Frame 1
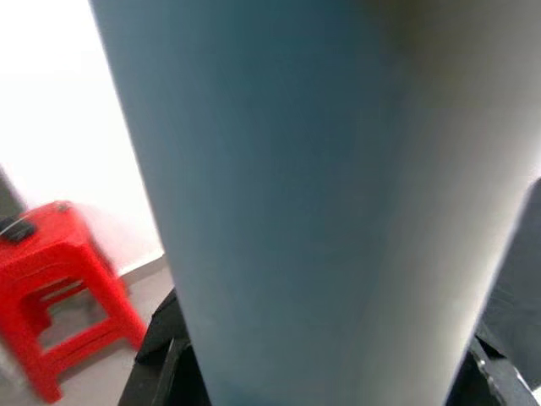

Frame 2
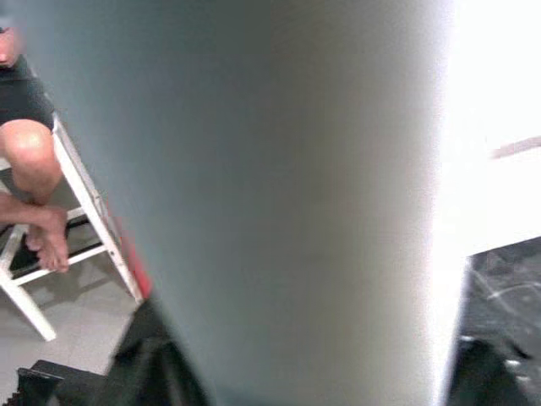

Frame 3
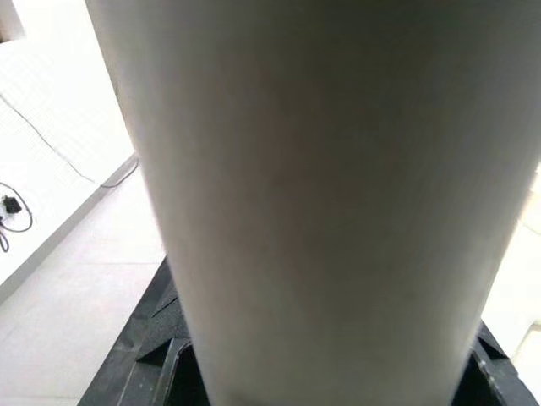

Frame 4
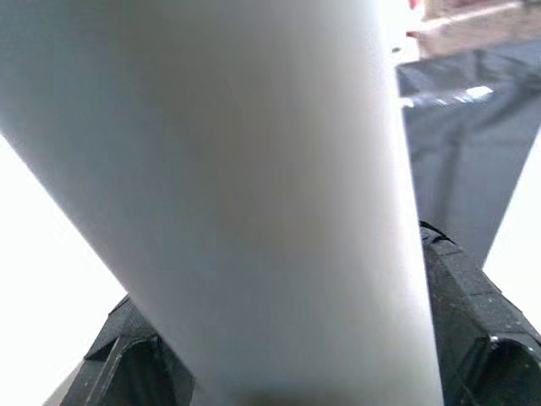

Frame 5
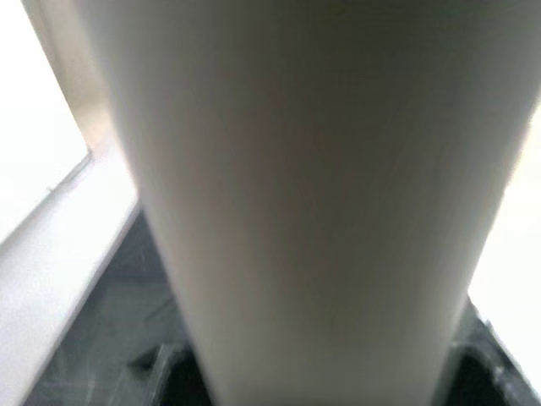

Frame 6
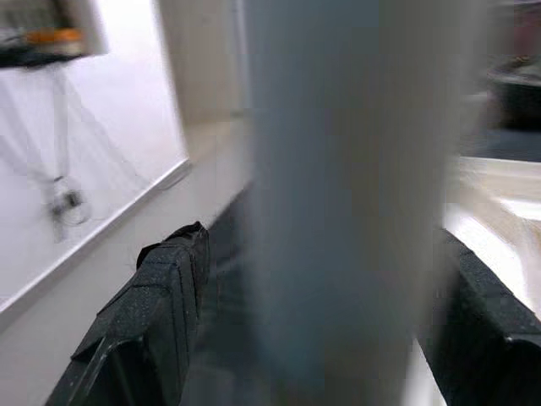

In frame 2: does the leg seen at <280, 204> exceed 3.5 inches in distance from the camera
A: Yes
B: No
B: No
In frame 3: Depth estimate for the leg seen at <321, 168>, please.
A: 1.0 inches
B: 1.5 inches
B: 1.5 inches
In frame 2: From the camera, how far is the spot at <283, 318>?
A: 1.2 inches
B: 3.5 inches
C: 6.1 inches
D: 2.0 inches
D: 2.0 inches
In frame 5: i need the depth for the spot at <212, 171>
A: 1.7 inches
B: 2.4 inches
A: 1.7 inches
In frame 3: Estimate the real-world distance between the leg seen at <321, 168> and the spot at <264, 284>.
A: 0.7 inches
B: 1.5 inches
A: 0.7 inches
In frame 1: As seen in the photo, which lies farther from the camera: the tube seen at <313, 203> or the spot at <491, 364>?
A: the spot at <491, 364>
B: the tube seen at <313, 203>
A: the spot at <491, 364>
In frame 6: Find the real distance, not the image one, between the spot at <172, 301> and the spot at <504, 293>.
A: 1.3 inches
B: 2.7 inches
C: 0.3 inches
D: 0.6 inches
B: 2.7 inches
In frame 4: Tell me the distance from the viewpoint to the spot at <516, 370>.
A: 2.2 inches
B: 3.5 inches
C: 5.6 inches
A: 2.2 inches
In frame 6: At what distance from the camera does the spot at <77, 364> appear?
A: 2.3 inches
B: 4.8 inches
A: 2.3 inches
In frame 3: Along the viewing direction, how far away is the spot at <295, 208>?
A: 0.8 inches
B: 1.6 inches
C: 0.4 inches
B: 1.6 inches
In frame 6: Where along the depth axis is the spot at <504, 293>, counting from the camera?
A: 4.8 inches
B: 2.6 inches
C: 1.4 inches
B: 2.6 inches
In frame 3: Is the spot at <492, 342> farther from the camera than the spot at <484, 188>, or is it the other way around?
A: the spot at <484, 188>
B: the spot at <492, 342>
B: the spot at <492, 342>
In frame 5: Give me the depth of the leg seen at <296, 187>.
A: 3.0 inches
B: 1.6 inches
B: 1.6 inches
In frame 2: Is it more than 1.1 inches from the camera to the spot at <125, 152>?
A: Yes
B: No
A: Yes
